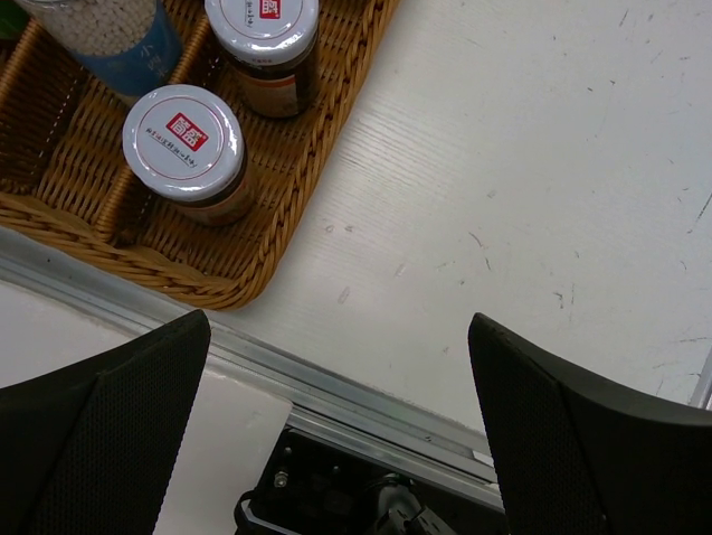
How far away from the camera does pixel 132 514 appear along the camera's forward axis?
99mm

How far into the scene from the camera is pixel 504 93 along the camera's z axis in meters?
0.356

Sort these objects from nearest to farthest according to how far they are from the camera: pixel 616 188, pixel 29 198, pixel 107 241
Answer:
pixel 107 241 → pixel 29 198 → pixel 616 188

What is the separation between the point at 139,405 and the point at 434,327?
0.891 ft

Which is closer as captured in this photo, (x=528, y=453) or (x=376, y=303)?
(x=528, y=453)

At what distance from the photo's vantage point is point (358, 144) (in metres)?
0.343

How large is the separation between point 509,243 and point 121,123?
0.313 meters

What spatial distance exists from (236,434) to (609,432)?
1.008 feet

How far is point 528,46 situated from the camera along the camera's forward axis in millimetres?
359

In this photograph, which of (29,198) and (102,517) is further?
(29,198)

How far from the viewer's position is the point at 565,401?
0.080 meters

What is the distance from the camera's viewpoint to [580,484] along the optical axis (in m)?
0.074

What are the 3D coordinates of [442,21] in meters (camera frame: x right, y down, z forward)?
(0.069, -0.197, 0.352)

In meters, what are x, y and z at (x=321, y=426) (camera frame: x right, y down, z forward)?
(-0.027, 0.123, 0.336)

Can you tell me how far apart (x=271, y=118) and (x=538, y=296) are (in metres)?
0.255

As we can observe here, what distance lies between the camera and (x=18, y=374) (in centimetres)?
31.0

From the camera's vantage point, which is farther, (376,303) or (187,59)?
(376,303)

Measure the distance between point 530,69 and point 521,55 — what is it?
0.046 ft

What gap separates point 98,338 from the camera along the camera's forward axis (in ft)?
1.039

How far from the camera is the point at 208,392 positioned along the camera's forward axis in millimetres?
324

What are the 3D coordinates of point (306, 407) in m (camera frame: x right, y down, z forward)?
(-0.038, 0.108, 0.335)

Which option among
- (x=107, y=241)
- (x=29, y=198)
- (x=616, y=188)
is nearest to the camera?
(x=107, y=241)

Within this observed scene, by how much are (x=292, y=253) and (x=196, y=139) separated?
0.126 meters
